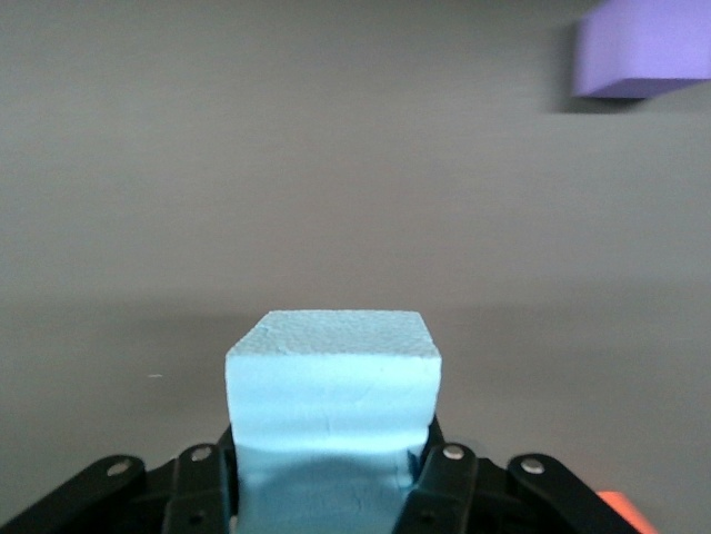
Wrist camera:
estimated 3D distance, point 439,168 to point 23,371: 39 centimeters
point 649,235 depth value: 36 centimeters
Euclidean point 566,186–point 649,235: 9 centimeters
est. distance point 571,38 to point 439,277: 21 centimeters
depth to point 566,186: 35 centimeters
point 571,38 observed depth: 33 centimeters
point 439,168 camera depth: 35 centimeters
